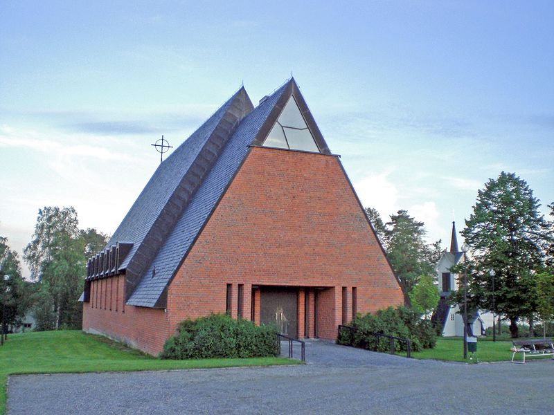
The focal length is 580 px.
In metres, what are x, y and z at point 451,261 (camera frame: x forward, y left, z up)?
(68.31, -20.61, -6.41)

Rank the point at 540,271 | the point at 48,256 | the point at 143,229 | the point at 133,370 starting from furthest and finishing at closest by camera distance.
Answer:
1. the point at 48,256
2. the point at 540,271
3. the point at 143,229
4. the point at 133,370

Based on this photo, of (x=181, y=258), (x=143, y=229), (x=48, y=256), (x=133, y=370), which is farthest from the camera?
(x=48, y=256)

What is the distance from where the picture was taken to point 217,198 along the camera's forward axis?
2244cm

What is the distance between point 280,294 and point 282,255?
2.53m

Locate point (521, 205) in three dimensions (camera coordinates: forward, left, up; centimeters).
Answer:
(4112, -1732, 12)

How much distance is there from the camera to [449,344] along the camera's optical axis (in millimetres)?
29031

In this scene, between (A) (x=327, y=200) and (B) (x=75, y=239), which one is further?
(B) (x=75, y=239)

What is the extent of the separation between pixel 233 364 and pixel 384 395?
5653 millimetres

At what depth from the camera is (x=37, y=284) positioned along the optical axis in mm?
64750

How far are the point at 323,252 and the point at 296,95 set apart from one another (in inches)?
268

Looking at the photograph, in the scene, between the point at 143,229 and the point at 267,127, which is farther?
the point at 143,229

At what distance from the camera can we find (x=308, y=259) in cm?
2336

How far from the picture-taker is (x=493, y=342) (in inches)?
1375

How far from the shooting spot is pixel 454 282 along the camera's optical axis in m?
68.4

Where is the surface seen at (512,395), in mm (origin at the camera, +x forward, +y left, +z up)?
(12070, -4897, -3916)

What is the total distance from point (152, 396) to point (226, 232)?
11.0 metres

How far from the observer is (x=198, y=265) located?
2114 centimetres

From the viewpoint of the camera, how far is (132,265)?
2455 centimetres

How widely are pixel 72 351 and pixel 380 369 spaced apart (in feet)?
49.2

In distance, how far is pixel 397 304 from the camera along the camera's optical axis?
24625mm

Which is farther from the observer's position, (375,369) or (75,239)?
(75,239)

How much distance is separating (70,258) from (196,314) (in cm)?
4832
